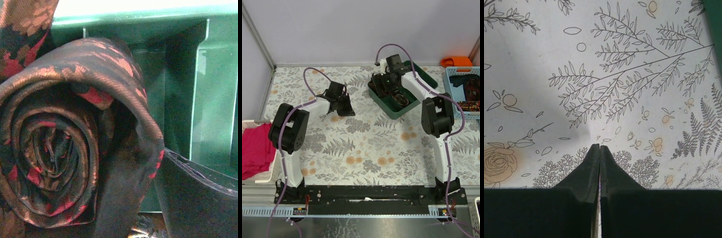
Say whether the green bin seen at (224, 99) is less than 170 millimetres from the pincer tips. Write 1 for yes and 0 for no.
1
